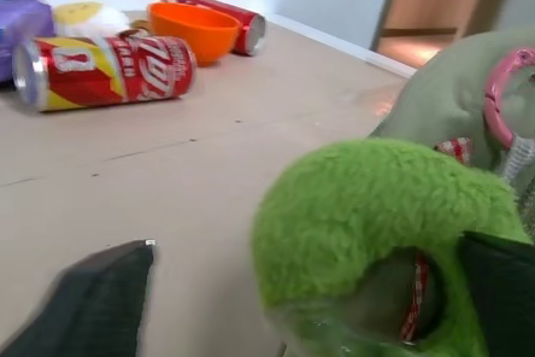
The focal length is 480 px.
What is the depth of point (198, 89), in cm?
48.5
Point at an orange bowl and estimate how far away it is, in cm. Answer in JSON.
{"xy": [209, 30], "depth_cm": 51.0}
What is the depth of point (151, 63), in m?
0.40
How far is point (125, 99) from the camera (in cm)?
40.0
